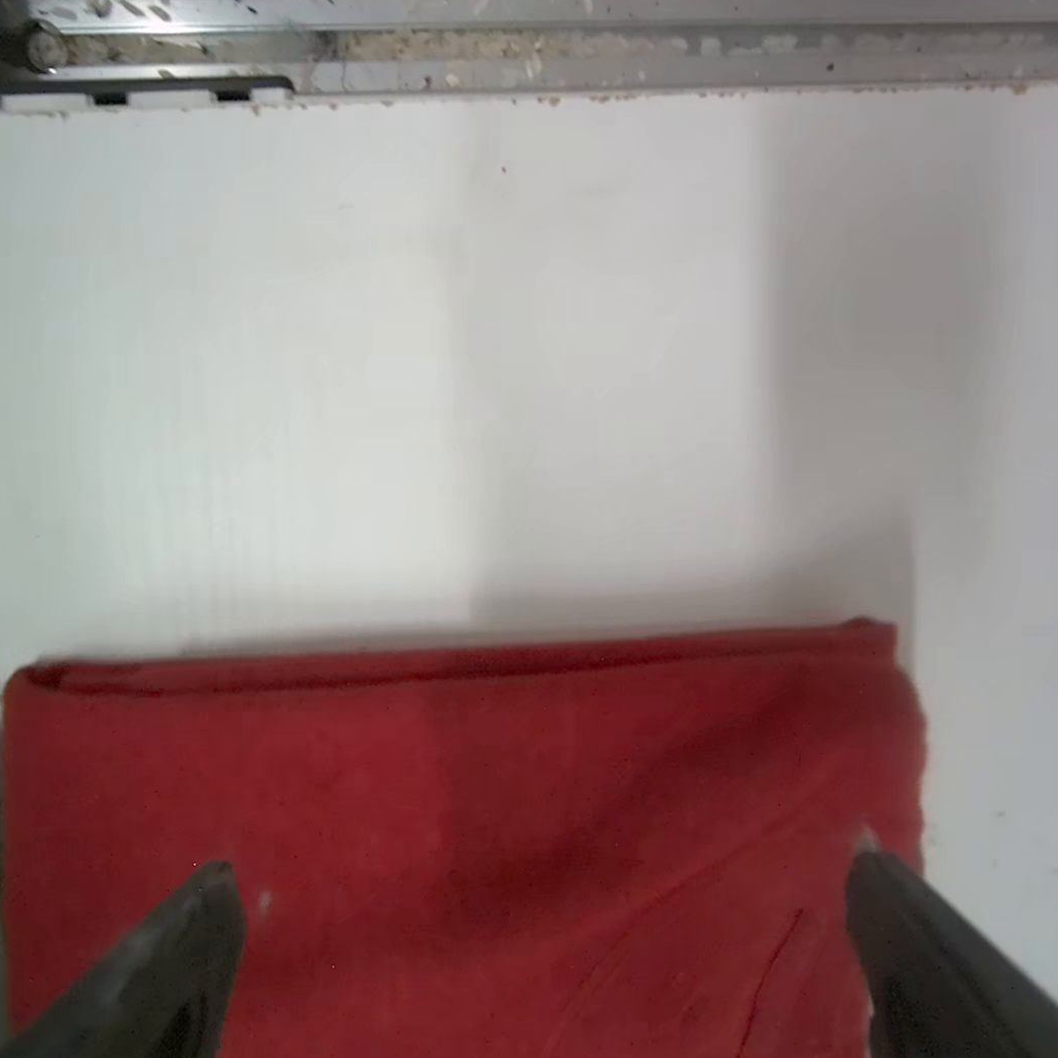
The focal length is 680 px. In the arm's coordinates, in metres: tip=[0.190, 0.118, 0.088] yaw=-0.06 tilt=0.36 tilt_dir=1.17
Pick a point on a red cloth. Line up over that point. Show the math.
Red cloth: pixel (436, 796)
Spot straight below the gripper: (519, 690)
Error right in the picture ~ -0.020 m
Error up in the picture ~ -0.023 m
Picture right, in the arm's axes = (cos(yaw), sin(yaw)) = (cos(-0.06), sin(-0.06)) = (0.998, -0.060)
Picture up, in the arm's axes = (-sin(yaw), cos(yaw)) = (0.060, 0.998)
Move = error right * picture right + error up * picture up = -0.020 * (0.998, -0.060) + (-0.023) * (0.060, 0.998) = (-0.021, -0.022) m
New position = tip + move = (0.190, 0.118) + (-0.021, -0.022) = (0.169, 0.096) m
Distance to move = sqrt((-0.021)**2 + (-0.022)**2) = 0.030 m
Lined up to begin with (within 0.02 m)? 0.030 >= 0.02, so no
